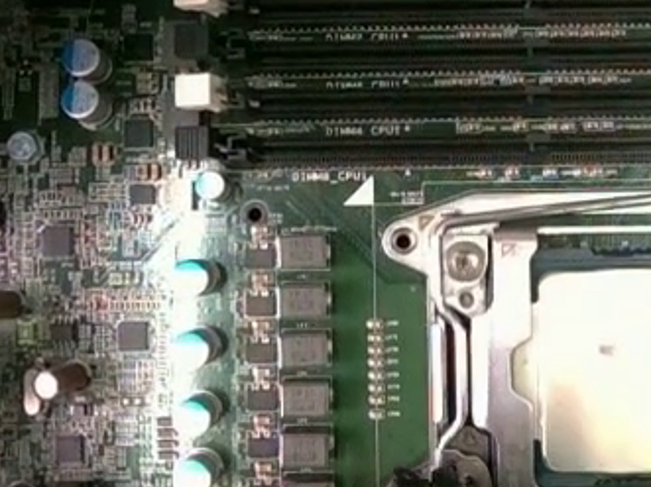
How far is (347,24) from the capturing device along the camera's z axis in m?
0.17

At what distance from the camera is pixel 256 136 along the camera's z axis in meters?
0.17

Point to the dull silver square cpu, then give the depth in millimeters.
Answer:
[630, 368], 158 millimeters

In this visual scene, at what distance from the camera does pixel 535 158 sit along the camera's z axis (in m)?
0.17

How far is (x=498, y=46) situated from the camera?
0.17m

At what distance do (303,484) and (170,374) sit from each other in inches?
1.49

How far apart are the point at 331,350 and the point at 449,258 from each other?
3.2 centimetres

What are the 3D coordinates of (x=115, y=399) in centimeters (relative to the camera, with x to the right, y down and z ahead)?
(-4.6, 3.4, 17.5)

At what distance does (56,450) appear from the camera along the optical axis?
0.574 feet

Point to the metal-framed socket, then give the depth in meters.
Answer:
(473, 348), 0.163 meters

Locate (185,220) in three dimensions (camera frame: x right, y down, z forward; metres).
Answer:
(-0.030, -0.005, 0.174)

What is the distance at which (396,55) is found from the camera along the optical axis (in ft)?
0.56

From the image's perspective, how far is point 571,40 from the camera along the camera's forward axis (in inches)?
6.54

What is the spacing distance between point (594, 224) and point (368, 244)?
0.05 meters

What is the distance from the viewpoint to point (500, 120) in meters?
0.17

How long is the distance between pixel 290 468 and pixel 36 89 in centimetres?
10.0
